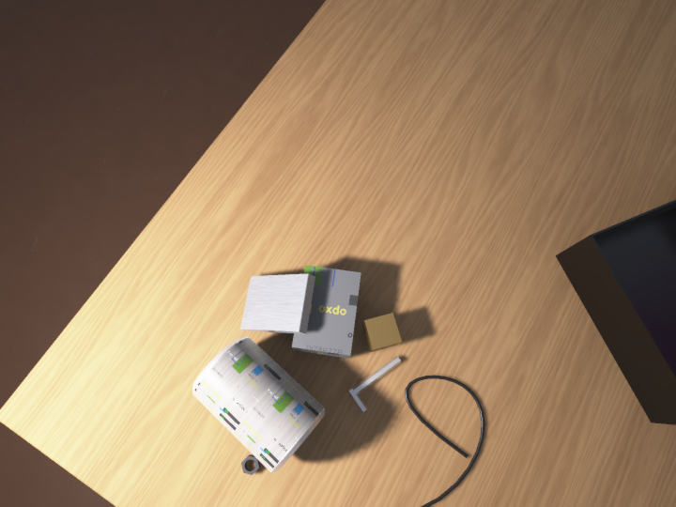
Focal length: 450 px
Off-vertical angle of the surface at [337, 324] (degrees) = 90
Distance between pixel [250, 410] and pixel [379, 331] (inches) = 5.9
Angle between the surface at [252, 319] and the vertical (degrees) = 55
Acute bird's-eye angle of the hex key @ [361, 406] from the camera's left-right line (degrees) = 35
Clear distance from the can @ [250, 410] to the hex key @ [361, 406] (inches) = 1.4
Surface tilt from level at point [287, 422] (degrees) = 11
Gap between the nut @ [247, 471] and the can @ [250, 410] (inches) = 0.6
